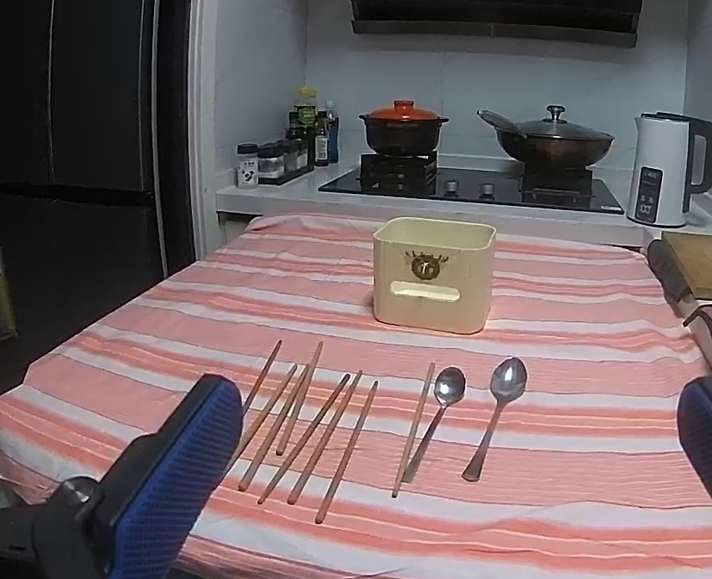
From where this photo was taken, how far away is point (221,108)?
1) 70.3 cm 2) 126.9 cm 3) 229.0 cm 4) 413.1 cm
2

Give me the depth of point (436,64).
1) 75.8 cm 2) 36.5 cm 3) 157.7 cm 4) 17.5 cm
3

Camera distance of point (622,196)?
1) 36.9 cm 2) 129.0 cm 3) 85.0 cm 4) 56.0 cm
2

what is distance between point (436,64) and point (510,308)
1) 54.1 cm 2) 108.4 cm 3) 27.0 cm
2

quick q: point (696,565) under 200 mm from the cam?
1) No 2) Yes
1

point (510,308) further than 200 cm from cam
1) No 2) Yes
1

